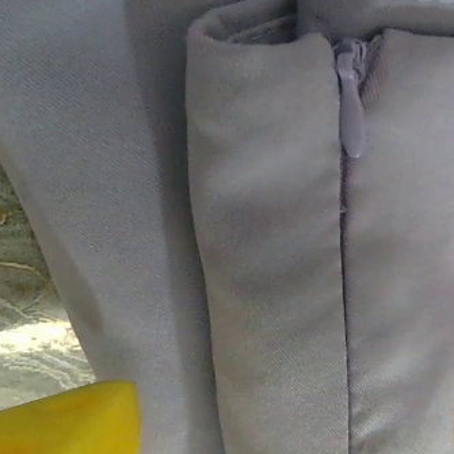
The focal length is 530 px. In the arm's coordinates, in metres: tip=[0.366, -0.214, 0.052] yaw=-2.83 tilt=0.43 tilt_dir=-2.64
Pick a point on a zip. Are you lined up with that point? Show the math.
Zip: pixel (353, 102)
Where the gripper would land: (280, 384)
Offset right in the image ≈ 0.013 m
Offset up in the image ≈ 0.051 m
Image right, in the arm's axes = (cos(yaw), sin(yaw)) = (cos(-2.83), sin(-2.83)) = (-0.952, -0.307)
Image up, in the arm's axes = (-sin(yaw), cos(yaw)) = (0.307, -0.952)
Move = offset right × image right + offset up × image up = 0.013 × (-0.952, -0.307) + 0.051 × (0.307, -0.952) = (0.003, -0.053) m
New position = tip + move = (0.366, -0.214) + (0.003, -0.053) = (0.369, -0.267) m
Distance to move = √(0.003² + (-0.053)²) = 0.053 m
Lined up (within 0.02 m)? 0.053 ≥ 0.02, so no
